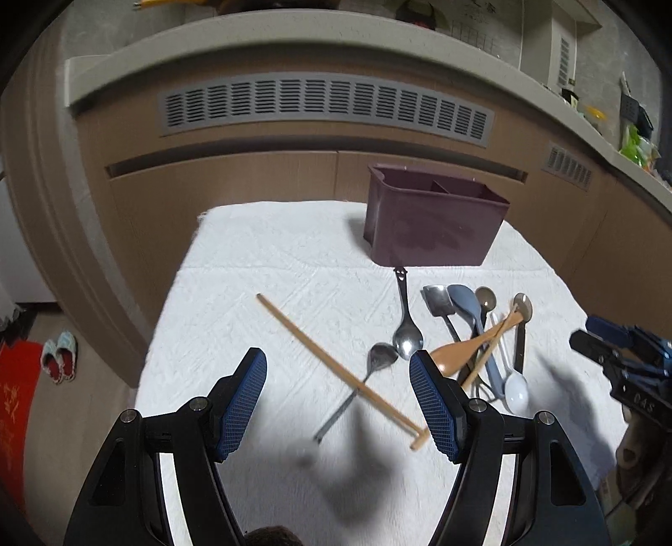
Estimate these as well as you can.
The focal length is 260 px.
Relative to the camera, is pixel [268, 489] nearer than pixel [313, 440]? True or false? True.
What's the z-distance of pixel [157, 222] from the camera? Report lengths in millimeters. Around 405mm.
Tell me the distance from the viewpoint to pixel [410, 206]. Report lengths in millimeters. Around 264mm.
